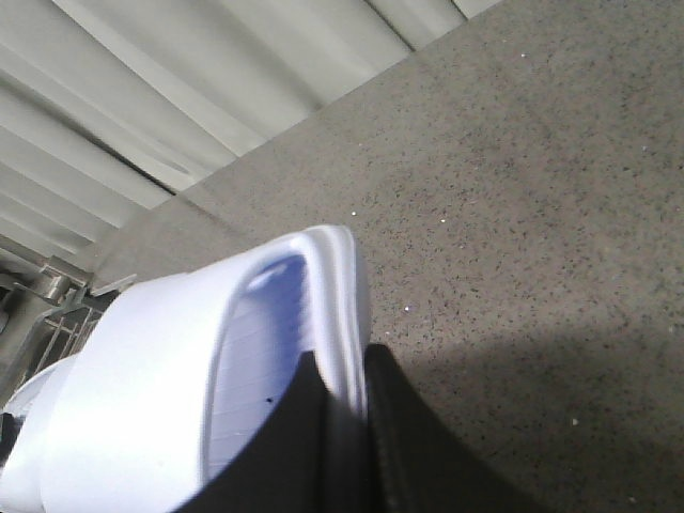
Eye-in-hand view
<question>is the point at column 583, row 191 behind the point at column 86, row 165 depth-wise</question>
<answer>No</answer>
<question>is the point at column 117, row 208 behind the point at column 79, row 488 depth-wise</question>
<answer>Yes</answer>
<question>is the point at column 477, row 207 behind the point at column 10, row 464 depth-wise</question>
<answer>Yes</answer>
